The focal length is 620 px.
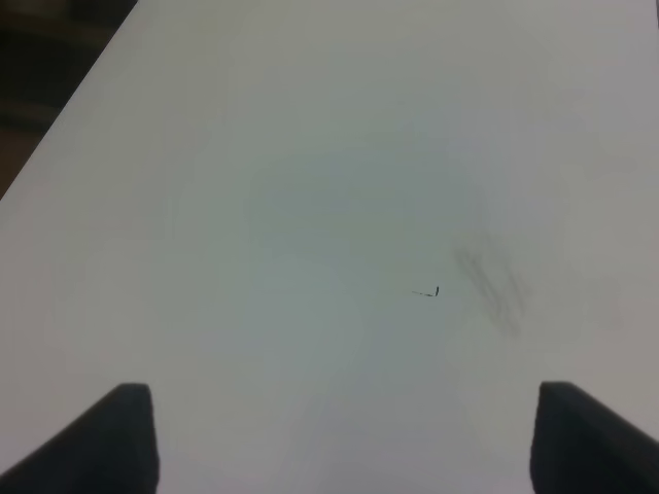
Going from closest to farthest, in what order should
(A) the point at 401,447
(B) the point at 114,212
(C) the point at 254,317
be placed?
(A) the point at 401,447, (C) the point at 254,317, (B) the point at 114,212

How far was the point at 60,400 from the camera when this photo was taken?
1.223 feet

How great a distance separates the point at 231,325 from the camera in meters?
0.402

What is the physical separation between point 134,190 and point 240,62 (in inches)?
6.02

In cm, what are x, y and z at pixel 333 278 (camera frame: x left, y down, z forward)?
(-0.3, 2.4, 42.3)

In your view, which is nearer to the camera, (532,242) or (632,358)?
(632,358)

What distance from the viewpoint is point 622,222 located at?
45.2 centimetres

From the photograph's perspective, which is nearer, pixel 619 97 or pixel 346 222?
pixel 346 222

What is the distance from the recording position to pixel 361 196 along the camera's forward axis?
46.0cm

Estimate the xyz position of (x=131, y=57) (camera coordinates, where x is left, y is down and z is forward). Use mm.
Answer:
(168, -159, 538)

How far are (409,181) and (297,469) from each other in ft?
0.728

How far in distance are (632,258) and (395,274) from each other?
16.5 cm

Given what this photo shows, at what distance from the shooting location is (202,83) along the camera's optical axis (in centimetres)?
52.2

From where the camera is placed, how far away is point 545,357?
394 mm

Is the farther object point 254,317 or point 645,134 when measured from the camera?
point 645,134

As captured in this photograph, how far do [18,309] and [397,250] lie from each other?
25.2 centimetres

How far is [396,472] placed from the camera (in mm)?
353

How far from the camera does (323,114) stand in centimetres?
50.3

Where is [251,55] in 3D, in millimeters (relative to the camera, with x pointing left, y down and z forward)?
(66, -162, 540)

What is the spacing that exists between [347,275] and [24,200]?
239mm

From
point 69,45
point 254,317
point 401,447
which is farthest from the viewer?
point 69,45

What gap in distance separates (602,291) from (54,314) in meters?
0.359

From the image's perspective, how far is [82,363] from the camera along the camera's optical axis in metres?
0.386
